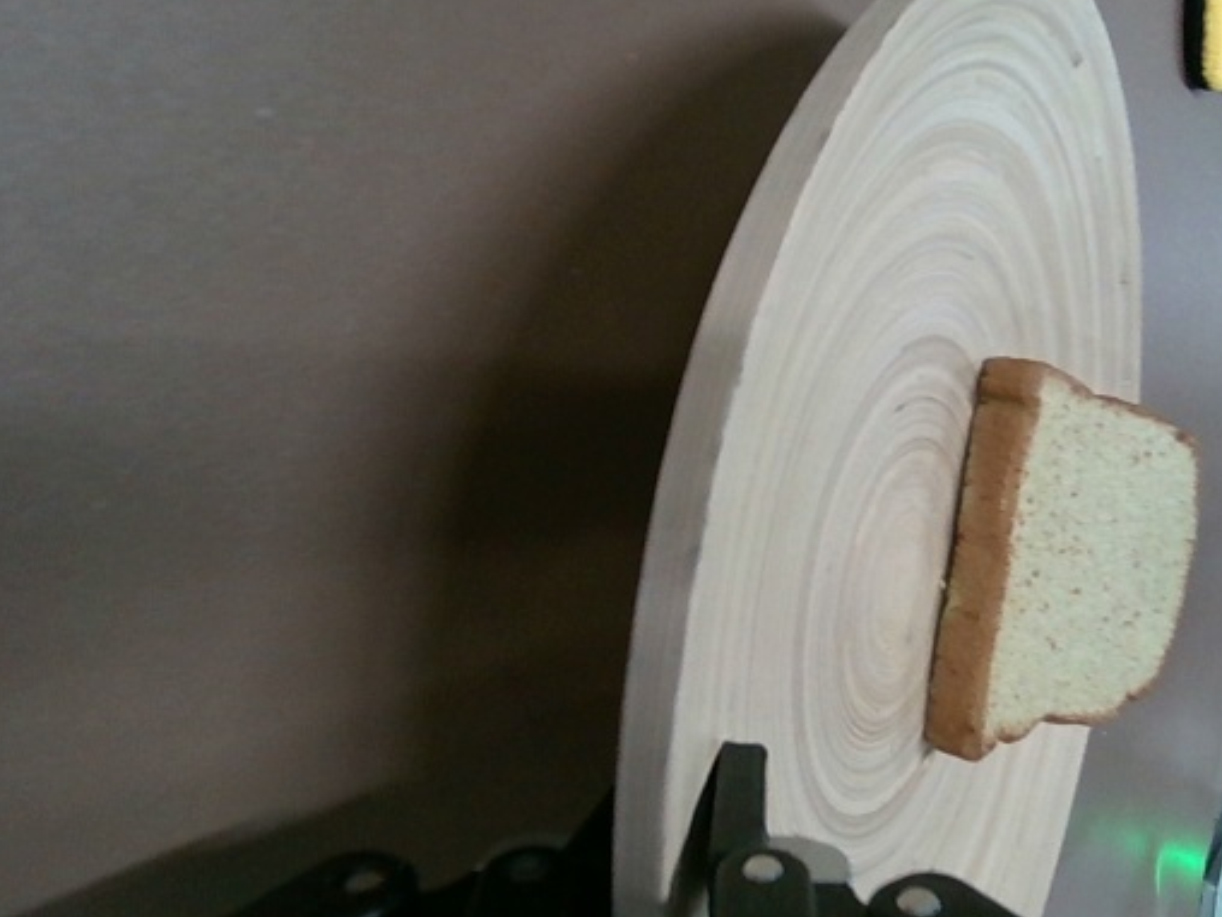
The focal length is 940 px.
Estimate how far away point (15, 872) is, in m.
0.11
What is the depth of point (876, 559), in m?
0.22
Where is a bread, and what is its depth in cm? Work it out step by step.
Pixel: (1074, 525)
Edge pixels: (1044, 718), (1097, 395)
Size in the image = √((1097 − 1044)² + (718 − 395)²) = 327 px
True size ≈ 9.3 cm
Distance = focal length × true size / size in the image = 940 × 9.3 / 327 = 26.7 cm
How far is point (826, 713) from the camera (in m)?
0.21
